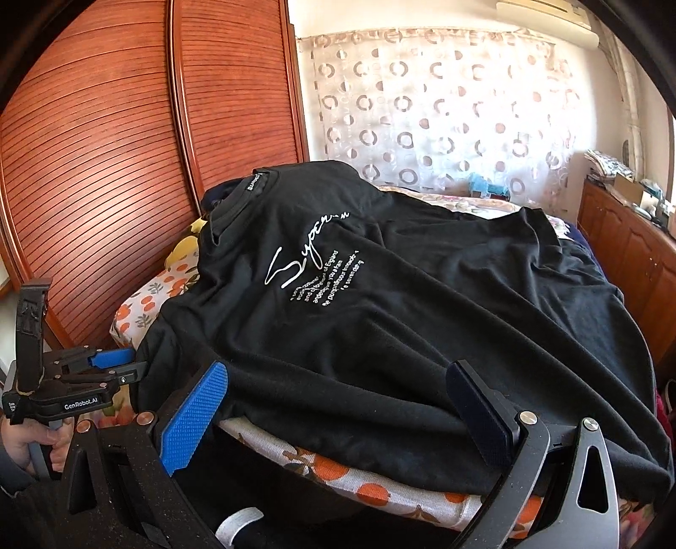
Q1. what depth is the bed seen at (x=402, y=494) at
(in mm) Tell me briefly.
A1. The camera is 122 millimeters from the bed seen at (x=402, y=494).

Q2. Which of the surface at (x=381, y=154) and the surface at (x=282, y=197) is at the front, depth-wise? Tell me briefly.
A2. That's the surface at (x=282, y=197).

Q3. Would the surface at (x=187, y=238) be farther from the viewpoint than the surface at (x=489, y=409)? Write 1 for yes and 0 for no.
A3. 1

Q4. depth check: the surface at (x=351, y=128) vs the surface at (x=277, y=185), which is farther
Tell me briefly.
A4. The more distant is the surface at (x=351, y=128).

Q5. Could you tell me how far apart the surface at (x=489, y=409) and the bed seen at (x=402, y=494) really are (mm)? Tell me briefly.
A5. About 106 millimeters apart.

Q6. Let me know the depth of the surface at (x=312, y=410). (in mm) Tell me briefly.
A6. I'd say 172 millimeters.

